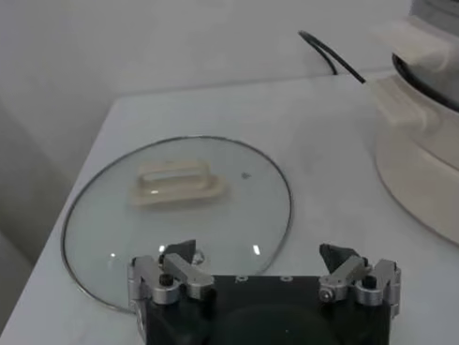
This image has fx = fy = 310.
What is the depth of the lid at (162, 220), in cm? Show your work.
Actual size: about 28.4 cm
Opposite edges: (61, 248), (287, 186)
Size in pixels = sqrt((287 - 61)^2 + (248 - 186)^2) = 234 px
Distance from the camera = focal length * actual size / size in pixels = 310 * 28.4 / 234 = 37.6 cm
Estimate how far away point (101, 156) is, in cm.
48.7
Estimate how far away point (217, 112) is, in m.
0.563
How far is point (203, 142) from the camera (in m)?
0.488
